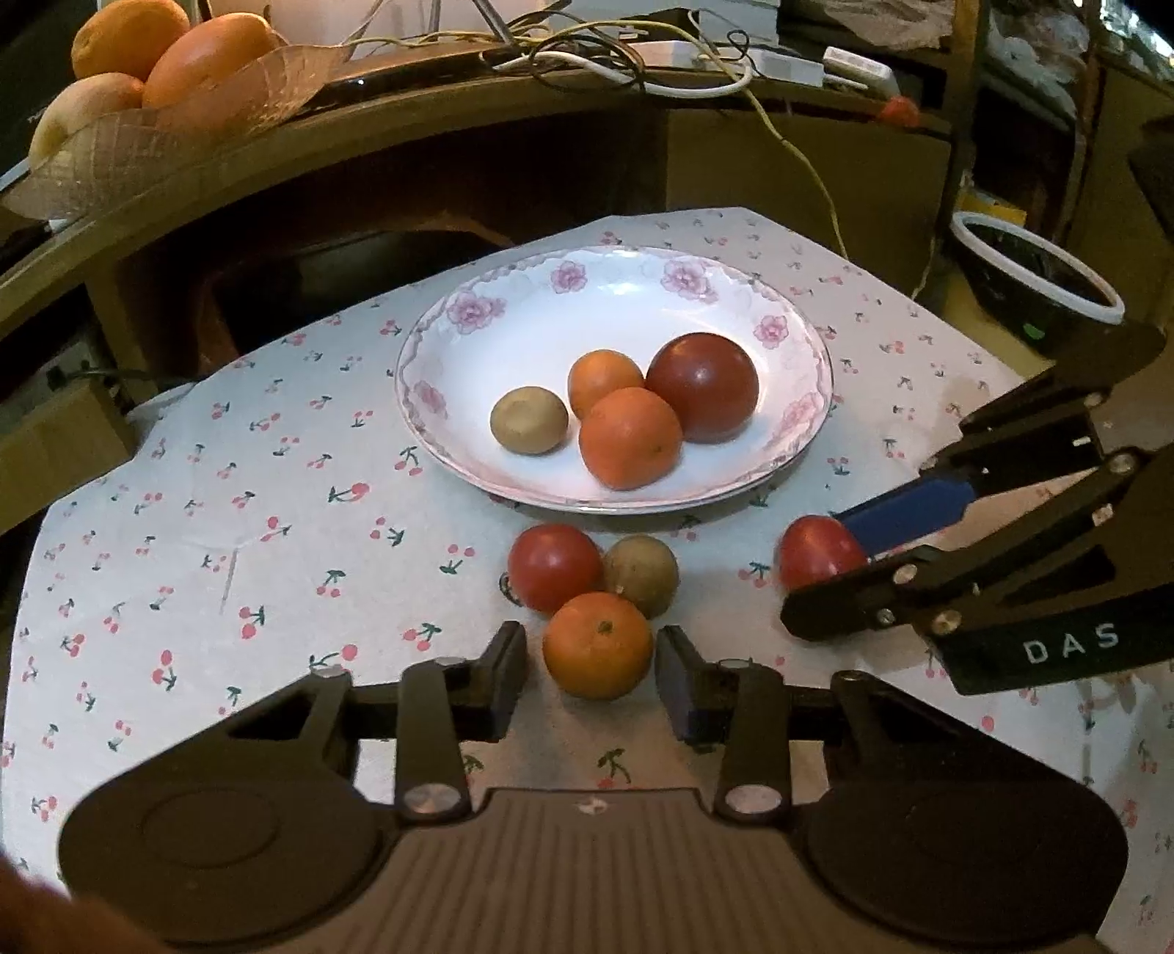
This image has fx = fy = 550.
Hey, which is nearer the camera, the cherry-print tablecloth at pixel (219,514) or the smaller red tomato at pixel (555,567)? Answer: smaller red tomato
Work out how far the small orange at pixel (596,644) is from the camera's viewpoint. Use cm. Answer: 14.0
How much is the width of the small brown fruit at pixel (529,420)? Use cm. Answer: 2.9
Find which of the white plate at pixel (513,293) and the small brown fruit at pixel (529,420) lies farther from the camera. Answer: white plate
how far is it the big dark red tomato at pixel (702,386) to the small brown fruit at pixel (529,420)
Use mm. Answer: 63
